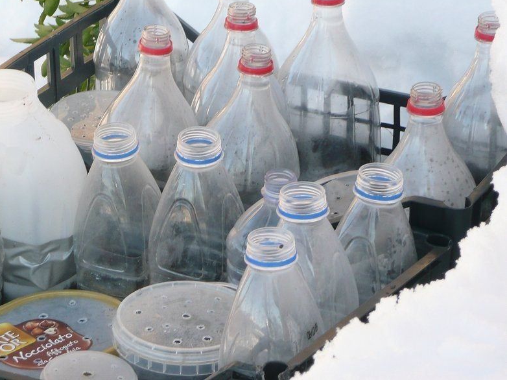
**Do you know how wide the bottle threaded neck at (x=271, y=248) is? Answer in a sentence.**
The breadth of the bottle threaded neck at (x=271, y=248) is about 4 cm.

**distance camera the bottle threaded neck at (x=271, y=248)
Answer in a sentence.**
Relative to the camera, the bottle threaded neck at (x=271, y=248) sits at a depth of 121 cm.

**What's the distance to the plastic bottle at (x=24, y=176) from the camera position? Answer in a sentence.**
By my estimate, the plastic bottle at (x=24, y=176) is 144 cm from the camera.

**Based on this photo, what's the distance between the bottle threaded neck at (x=271, y=248) and the plastic bottle at (x=24, y=176)? Answer in a sentence.**
Between the bottle threaded neck at (x=271, y=248) and the plastic bottle at (x=24, y=176), the distance is 32 cm.

